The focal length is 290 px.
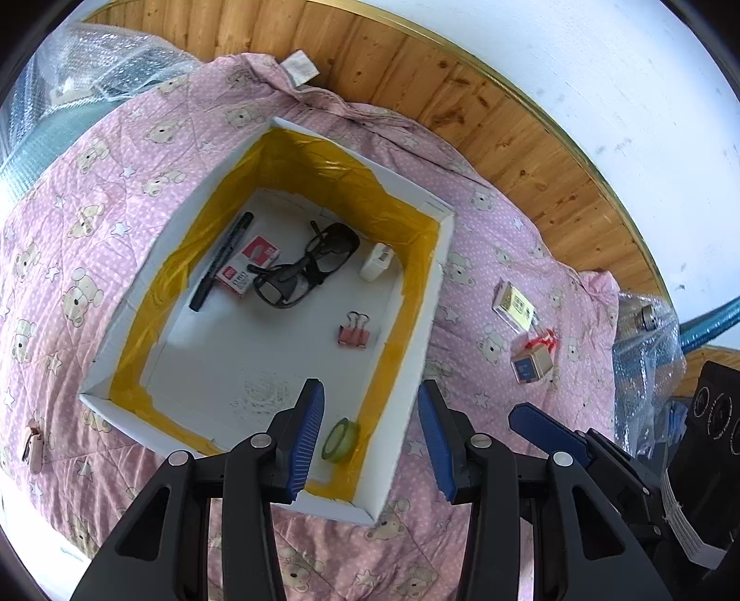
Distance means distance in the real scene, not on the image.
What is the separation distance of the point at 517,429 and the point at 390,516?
0.735 feet

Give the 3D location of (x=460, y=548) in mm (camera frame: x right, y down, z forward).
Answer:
(127, 328, 280)

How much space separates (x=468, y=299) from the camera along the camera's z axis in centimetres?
41.6

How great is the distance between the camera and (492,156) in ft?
1.420

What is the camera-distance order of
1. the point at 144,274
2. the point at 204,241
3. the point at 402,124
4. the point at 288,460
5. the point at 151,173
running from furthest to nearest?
1. the point at 402,124
2. the point at 151,173
3. the point at 204,241
4. the point at 144,274
5. the point at 288,460

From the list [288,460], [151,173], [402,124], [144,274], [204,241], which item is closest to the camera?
[288,460]

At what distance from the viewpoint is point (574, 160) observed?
35.8cm

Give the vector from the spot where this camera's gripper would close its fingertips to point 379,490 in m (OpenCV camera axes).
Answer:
(0.007, 0.090, 0.042)

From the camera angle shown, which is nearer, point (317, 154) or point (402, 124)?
point (317, 154)

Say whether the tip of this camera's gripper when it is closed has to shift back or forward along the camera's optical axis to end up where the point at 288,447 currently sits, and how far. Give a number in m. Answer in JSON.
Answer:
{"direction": "back", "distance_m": 0.055}

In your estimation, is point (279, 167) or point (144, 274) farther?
point (279, 167)

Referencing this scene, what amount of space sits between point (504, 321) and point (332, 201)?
32.7 centimetres

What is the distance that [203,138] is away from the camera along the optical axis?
31.8cm

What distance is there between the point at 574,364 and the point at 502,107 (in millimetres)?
522

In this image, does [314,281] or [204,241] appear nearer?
[204,241]

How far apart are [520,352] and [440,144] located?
0.390 m

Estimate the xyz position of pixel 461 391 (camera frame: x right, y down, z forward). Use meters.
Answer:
(0.124, 0.107, 0.361)

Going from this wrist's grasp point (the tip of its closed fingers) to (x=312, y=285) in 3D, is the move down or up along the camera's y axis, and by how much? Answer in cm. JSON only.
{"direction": "up", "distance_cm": 6.5}

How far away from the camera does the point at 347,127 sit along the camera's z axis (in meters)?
0.414

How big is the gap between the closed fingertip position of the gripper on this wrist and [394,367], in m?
0.126

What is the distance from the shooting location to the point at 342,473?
24.0 centimetres

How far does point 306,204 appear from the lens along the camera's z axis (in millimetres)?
338

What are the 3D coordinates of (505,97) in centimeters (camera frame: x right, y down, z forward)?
(21.9, -34.9, 32.1)

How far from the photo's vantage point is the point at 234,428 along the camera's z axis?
244 mm

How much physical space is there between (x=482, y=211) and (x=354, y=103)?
0.309m

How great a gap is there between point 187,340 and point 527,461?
300mm

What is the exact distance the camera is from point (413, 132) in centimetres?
43.1
